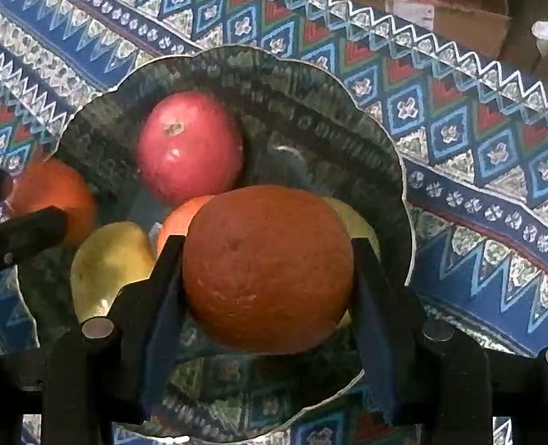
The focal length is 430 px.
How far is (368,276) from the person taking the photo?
9.8cm

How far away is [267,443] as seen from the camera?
22.9cm

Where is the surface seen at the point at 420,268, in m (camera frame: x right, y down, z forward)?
(0.086, 0.029, 0.241)

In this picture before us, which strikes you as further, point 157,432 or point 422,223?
point 422,223

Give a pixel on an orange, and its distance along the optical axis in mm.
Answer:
[268, 267], 93 mm

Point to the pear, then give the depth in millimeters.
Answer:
[108, 260], 225 millimeters

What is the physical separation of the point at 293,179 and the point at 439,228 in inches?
3.83

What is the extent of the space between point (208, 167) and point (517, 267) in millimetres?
193

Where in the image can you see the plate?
(375, 139)

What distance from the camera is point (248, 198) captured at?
0.338 ft

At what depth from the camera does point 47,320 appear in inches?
9.50

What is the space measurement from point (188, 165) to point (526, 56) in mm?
428

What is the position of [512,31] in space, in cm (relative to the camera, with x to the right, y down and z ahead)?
(35.1, -26.0, 50.1)

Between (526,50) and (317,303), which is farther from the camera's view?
(526,50)

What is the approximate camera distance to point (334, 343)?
23.8 centimetres

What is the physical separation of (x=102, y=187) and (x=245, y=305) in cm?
23.3

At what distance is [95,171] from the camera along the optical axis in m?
0.286

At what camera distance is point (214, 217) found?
0.336 feet

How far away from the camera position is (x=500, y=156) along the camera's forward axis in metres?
0.245

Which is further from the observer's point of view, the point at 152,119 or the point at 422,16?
the point at 422,16
